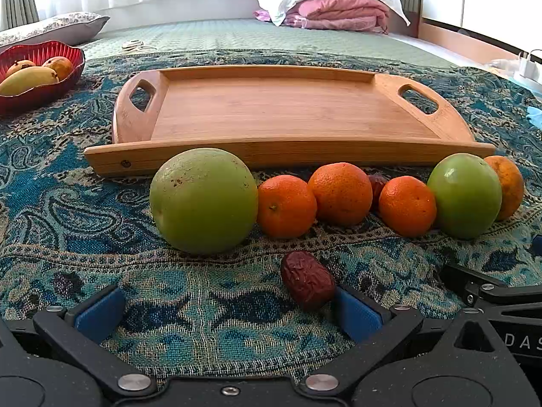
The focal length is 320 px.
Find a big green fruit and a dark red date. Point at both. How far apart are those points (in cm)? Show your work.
Big green fruit: at (204, 194), depth ≈ 14.8 cm
Dark red date: at (311, 285), depth ≈ 13.7 cm
Offset in the image plane ≈ 6.3 cm
Depth offset = 14.8 - 13.7 = 1.1 cm
Distance = sqrt(offset in the image plane^2 + depth offset^2) = sqrt(6.3^2 + 1.1^2) = 6.4 cm
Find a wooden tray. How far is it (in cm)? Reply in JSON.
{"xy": [270, 115], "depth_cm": 31.4}
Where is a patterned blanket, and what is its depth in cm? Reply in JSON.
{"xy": [1, 217], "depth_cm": 19.4}
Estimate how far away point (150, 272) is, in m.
0.16
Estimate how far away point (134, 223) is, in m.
0.19
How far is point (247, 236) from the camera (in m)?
0.18
